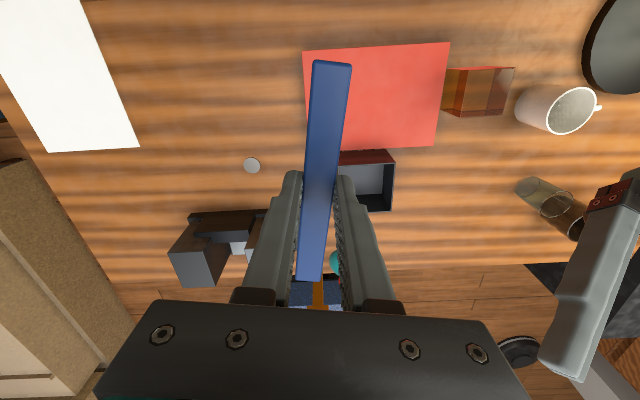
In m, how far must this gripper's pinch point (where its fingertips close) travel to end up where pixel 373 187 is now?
0.491

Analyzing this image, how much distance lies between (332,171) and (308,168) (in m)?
0.014

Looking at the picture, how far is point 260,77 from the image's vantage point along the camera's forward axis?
522 millimetres

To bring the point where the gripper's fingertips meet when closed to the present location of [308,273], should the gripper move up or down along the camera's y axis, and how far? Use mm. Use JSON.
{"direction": "down", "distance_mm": 66}

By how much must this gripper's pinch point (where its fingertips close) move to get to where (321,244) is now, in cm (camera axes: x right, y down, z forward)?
(0.2, 4.1, 1.0)

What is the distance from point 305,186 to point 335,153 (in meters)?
0.027

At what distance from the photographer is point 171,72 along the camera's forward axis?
51.6cm

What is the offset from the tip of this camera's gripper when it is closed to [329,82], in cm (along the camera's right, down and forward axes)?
(0.6, -4.8, -4.1)

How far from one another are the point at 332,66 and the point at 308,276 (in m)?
0.142

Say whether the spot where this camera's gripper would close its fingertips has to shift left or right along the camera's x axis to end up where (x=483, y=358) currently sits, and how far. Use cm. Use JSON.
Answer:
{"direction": "right", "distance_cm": 3.7}

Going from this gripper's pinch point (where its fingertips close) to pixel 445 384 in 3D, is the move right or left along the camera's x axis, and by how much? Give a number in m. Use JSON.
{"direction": "right", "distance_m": 0.026}

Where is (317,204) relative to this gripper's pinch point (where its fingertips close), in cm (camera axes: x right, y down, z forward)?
(0.0, 1.3, -0.6)

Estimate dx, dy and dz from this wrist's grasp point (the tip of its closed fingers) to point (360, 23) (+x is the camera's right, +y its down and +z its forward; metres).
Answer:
(0.077, -0.321, 0.310)

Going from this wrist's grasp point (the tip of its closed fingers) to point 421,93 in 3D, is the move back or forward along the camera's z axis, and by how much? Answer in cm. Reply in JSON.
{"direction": "forward", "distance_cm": 34.9}

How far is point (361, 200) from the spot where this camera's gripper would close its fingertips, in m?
0.466

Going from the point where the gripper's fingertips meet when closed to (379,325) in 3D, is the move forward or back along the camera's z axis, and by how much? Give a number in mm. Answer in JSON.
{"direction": "back", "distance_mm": 108}

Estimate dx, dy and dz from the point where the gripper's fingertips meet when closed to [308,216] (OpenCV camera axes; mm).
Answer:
(-6, 21, -2)

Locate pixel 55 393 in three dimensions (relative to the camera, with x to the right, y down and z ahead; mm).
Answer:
(-1673, 1224, 1608)

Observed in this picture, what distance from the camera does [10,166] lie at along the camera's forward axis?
51.84 inches

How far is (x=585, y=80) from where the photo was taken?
52.7 cm
